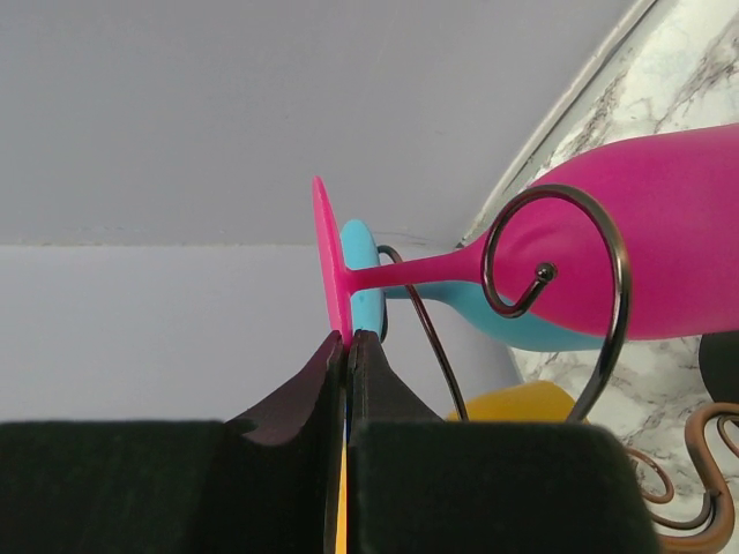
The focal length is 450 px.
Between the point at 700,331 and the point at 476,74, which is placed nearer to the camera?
the point at 700,331

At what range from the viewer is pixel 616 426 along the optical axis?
0.472m

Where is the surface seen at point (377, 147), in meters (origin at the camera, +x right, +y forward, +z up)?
(0.004, 0.548, 0.165)

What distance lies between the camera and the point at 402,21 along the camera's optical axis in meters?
0.422

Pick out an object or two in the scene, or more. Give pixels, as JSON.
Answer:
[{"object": "pink wine glass", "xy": [647, 248]}]

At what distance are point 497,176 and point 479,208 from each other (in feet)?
0.214

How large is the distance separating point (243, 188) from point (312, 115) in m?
0.128

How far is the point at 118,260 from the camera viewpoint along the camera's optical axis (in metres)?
0.552

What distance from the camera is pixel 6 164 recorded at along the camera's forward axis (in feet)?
1.442

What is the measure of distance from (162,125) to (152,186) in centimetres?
8.4

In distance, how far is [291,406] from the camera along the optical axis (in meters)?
0.083

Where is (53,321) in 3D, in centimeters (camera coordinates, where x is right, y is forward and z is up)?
(-34.7, 48.5, -4.2)

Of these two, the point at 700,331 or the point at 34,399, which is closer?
the point at 700,331

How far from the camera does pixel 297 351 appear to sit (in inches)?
22.15

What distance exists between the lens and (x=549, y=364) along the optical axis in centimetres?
55.7

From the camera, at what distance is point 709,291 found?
14.6 cm

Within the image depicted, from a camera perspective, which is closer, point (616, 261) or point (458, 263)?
point (616, 261)

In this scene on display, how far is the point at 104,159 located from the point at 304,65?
0.229 m
